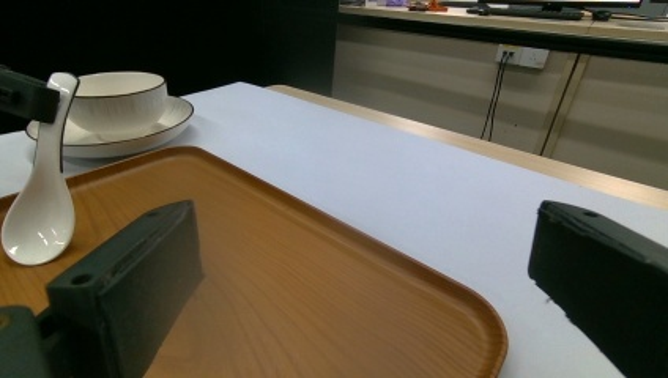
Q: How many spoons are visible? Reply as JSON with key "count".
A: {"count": 1}
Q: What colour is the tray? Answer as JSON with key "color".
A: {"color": "brown"}
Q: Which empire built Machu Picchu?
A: The Inca Empire
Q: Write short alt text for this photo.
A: A robot gripper reaches over a table with a tray, a spoon, and a bowl on a saucer.
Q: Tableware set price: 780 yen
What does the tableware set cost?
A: 780 yen
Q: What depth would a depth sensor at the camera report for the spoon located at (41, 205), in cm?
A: Approx. 24.5 cm
